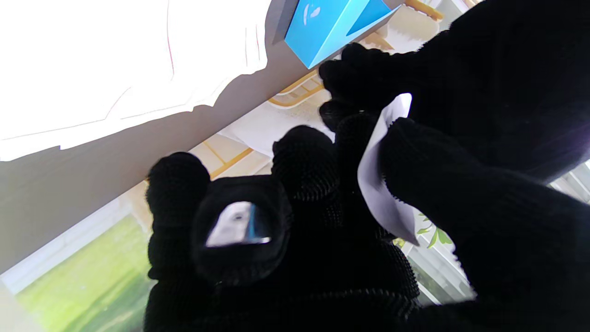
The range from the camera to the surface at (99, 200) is 38.1cm.
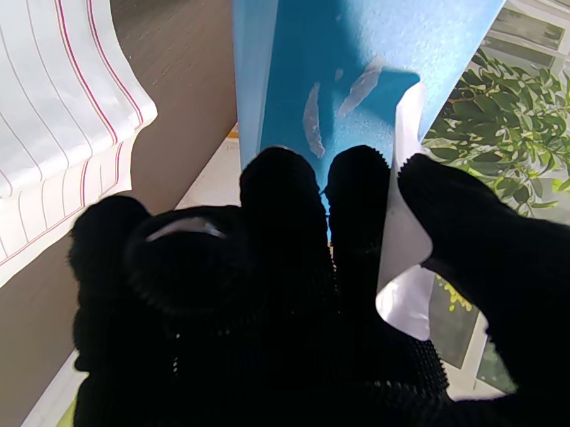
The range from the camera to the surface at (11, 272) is 26.1cm.
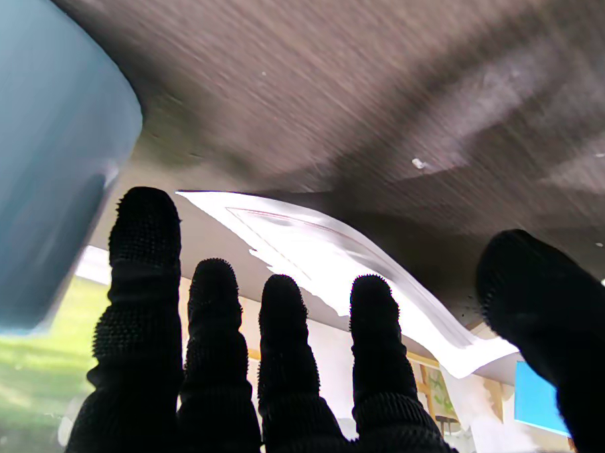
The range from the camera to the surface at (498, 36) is 6.0cm.
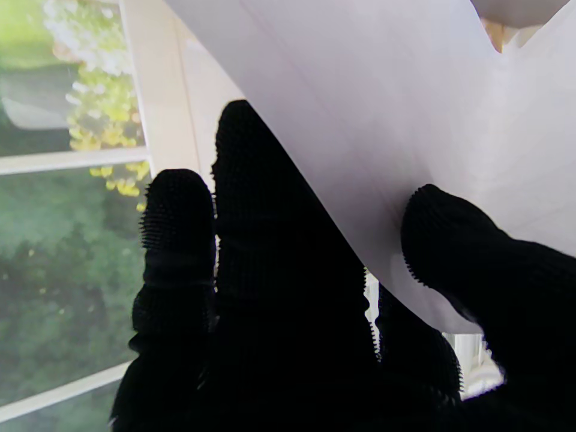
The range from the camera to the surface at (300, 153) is 9.0cm.
